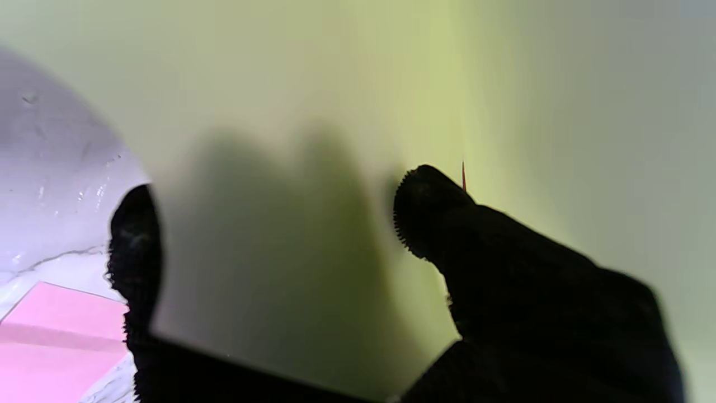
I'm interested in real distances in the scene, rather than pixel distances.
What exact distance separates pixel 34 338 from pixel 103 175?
0.268ft

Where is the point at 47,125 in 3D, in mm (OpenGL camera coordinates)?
(-106, 28, -105)

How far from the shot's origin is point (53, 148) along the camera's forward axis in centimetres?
11.0

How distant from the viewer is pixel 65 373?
0.512ft

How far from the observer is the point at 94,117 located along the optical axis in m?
0.117

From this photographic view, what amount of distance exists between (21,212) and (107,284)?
0.190 feet

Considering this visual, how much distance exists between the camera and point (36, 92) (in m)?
0.099

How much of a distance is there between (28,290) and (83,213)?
0.124 ft

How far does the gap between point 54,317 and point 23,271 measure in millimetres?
32

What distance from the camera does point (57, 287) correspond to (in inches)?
5.26

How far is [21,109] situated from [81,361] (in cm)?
13.7

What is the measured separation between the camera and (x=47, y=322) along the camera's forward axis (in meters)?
0.137

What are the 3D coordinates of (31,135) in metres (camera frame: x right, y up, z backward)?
(-0.110, 0.024, -0.103)

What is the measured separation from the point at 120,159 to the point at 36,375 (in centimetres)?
11.4

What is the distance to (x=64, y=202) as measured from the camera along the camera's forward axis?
0.121 m

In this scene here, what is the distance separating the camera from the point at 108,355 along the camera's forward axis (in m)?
0.175

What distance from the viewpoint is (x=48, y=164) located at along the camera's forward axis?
111mm

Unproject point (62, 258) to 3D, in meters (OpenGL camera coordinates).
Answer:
(-0.124, -0.023, -0.130)
